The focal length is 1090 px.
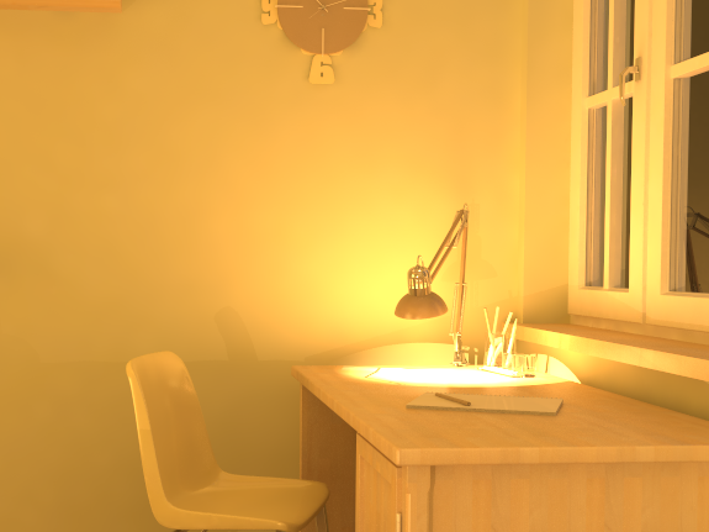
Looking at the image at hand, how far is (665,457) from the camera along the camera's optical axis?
186 cm

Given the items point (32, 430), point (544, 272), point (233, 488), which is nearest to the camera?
point (233, 488)

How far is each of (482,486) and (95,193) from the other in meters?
1.72

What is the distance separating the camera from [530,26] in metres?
3.32

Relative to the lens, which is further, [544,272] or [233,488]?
[544,272]

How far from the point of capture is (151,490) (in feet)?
8.15

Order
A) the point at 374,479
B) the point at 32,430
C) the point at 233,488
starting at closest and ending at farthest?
1. the point at 374,479
2. the point at 233,488
3. the point at 32,430

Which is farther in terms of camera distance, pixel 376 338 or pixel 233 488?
pixel 376 338

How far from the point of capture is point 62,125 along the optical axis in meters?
3.13

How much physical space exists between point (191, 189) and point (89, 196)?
298 mm

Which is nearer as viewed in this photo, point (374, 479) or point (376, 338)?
point (374, 479)

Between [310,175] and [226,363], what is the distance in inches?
24.0

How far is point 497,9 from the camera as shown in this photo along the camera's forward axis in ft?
11.0

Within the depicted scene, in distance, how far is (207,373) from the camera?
3207 mm

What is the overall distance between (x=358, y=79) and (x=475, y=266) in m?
0.66

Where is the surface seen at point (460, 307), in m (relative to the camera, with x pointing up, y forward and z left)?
(-0.12, 3.21, -0.31)

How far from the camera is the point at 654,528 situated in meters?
1.90

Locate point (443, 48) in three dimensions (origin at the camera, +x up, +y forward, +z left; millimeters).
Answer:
(648, 3329, -263)

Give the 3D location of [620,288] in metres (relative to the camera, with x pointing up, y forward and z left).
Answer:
(-0.06, 3.02, -0.72)

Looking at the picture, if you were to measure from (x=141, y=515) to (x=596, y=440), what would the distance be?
5.60 ft

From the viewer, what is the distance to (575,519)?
1.87 meters

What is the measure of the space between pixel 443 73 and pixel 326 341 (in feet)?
2.87

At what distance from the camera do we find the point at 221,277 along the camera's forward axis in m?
3.21
